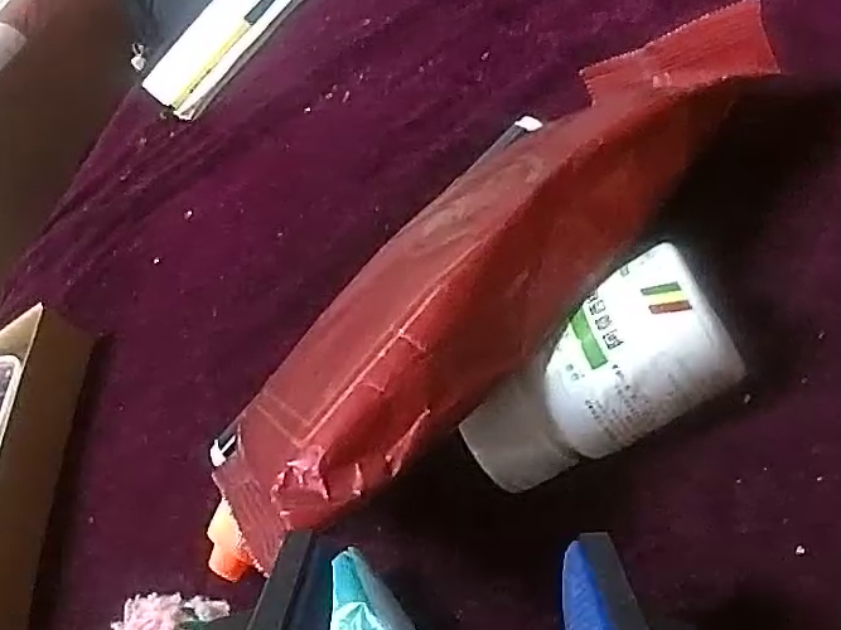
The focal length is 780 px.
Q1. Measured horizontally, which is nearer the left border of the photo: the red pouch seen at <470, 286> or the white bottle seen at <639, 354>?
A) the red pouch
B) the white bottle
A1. A)

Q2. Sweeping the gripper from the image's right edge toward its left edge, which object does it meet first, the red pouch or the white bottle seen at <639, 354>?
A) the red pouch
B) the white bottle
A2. B)

